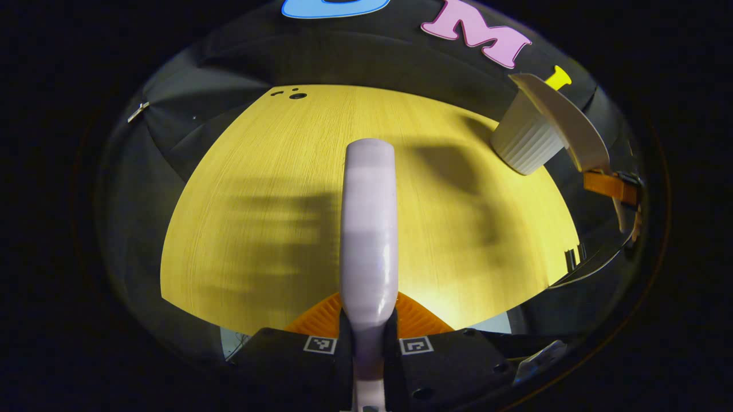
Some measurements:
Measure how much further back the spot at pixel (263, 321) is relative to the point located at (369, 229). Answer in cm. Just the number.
3.5

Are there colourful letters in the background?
Yes, large colourful letters are on the dark background.

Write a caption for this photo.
A gripper holds a pale, rounded object over a yellow wood-grain table with a ribbed white container near its far edge.

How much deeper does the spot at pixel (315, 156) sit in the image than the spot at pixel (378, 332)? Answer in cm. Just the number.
19.1

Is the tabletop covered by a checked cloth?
No, the tabletop is bare.

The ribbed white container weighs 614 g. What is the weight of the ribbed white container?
614 g

